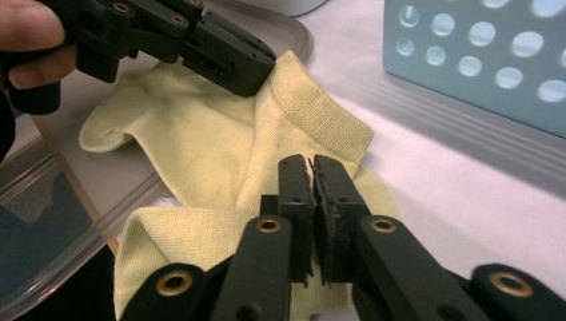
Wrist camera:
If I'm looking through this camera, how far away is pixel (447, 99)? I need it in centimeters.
14.2 centimeters
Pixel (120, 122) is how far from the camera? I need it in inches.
6.5 inches
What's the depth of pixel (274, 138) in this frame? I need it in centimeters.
11.3 centimeters
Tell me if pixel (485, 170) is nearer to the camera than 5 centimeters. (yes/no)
no
